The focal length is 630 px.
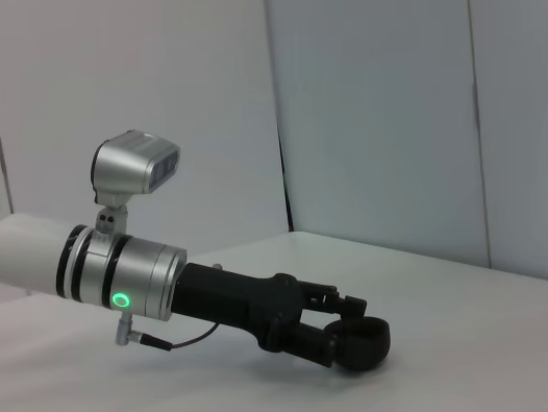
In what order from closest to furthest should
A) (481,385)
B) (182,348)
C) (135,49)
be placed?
(481,385)
(182,348)
(135,49)

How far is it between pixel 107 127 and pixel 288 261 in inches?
11.70

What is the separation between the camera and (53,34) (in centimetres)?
79.1

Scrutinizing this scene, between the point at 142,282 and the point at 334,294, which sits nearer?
the point at 142,282

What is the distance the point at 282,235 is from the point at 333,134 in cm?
20.6

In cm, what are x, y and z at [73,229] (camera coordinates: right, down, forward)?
(-14.5, 1.7, 46.1)

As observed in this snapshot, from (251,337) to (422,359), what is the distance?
16.3cm

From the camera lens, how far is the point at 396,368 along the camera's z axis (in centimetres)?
47.9

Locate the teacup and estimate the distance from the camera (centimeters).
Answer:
(363, 347), 47.0 centimeters

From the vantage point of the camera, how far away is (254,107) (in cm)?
95.4

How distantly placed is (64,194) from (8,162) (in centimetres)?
7.7

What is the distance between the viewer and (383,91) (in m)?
0.770

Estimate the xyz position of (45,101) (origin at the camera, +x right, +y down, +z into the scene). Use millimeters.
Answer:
(-285, -130, 796)

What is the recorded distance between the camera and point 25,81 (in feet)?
2.564

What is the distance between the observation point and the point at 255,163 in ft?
3.178

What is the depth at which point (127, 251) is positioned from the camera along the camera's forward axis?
0.456 m

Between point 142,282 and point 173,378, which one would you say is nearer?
point 142,282

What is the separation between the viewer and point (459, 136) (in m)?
0.687
